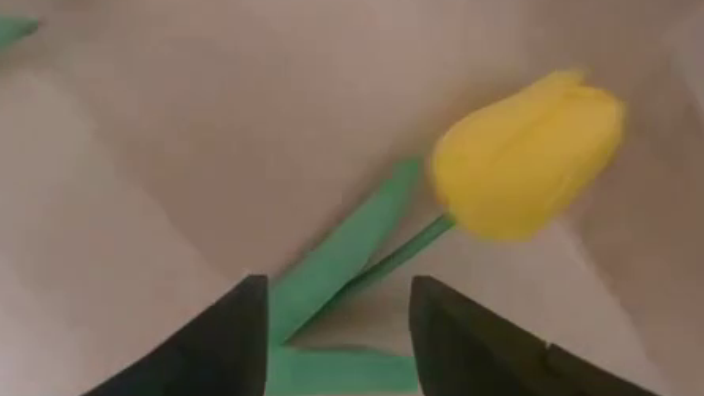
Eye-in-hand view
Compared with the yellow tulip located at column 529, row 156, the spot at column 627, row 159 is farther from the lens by 35mm.
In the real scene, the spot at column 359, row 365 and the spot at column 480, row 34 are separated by 98mm, point to point.
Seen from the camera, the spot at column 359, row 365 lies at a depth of 152mm.
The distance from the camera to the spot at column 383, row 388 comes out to 156mm.
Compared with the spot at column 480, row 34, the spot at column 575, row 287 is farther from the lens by 24mm.
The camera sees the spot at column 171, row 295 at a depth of 147mm.
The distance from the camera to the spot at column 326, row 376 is 150mm.
